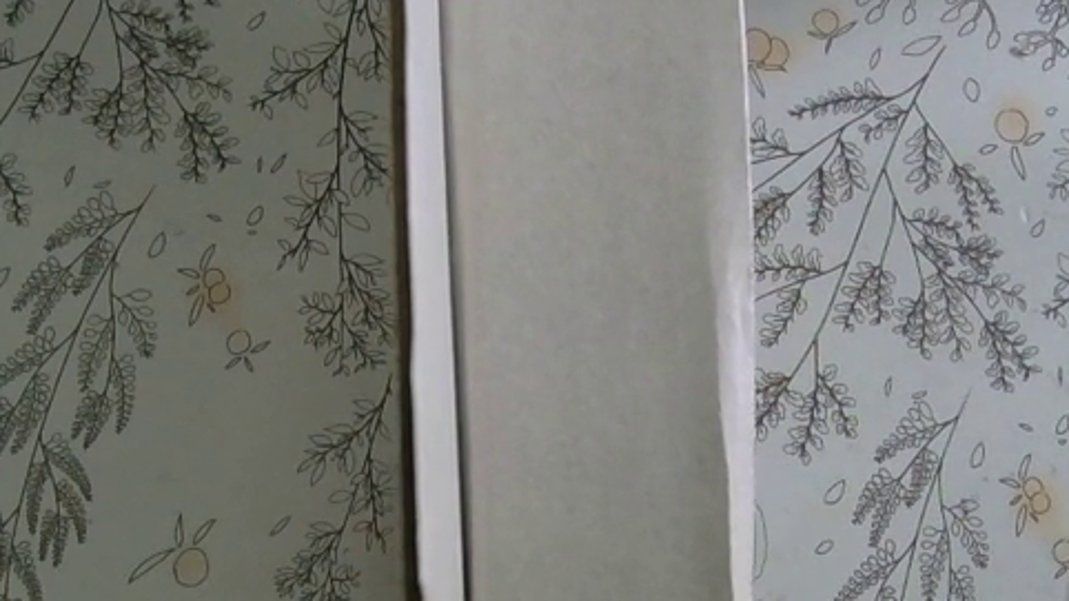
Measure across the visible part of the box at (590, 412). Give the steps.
Real size: about 2.4 cm
Opposite edges: (459, 417), (751, 406)
Size in pixels = sqrt((751 - 459)^2 + (417 - 406)^2) = 292 px
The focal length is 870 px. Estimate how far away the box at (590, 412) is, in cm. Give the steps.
Distance from the camera = focal length * real size / size in pixels = 870 * 2.4 / 292 = 7.2 cm
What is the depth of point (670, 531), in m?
0.07
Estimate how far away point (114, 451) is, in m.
0.20
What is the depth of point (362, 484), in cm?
19.8
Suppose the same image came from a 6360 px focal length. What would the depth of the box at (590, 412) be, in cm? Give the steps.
Distance from the camera = focal length * real size / size in pixels = 6360 * 2.4 / 292 = 52.3 cm
